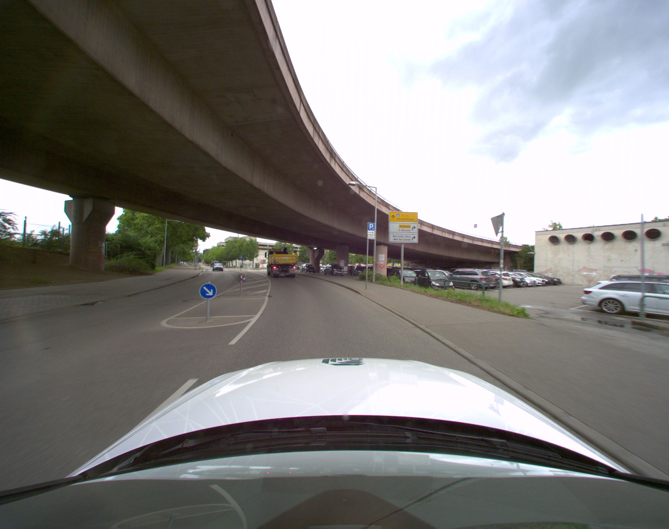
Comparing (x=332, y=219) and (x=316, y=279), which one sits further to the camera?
(x=332, y=219)

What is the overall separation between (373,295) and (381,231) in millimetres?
24088

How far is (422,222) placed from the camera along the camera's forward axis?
111 feet

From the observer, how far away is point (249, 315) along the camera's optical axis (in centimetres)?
746

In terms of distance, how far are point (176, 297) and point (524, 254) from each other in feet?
192

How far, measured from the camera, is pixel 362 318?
22.7ft

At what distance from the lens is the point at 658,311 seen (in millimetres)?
9404

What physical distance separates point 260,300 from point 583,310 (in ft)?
44.9

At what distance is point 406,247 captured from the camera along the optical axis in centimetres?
3876

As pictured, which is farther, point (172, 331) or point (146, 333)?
point (172, 331)

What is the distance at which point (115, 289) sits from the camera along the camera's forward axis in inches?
530

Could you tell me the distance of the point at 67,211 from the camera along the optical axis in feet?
68.2

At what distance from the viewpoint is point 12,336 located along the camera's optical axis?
5392mm

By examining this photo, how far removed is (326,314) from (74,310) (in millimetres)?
8514

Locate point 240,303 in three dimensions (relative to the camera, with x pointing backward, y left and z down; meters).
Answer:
(-9.66, 3.81, 1.55)

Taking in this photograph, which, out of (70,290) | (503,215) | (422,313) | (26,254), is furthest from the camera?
(26,254)

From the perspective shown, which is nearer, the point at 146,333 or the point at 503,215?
the point at 146,333

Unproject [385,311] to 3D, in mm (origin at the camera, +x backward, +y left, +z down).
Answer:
(-7782, -1455, 1500)

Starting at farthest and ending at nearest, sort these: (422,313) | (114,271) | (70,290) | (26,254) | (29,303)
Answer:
(114,271)
(26,254)
(70,290)
(29,303)
(422,313)

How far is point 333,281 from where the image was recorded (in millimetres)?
20087

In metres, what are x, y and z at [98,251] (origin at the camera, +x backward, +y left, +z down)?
(-20.87, 20.08, -0.95)

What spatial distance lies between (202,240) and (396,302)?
56.0 m

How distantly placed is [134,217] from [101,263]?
95.2ft
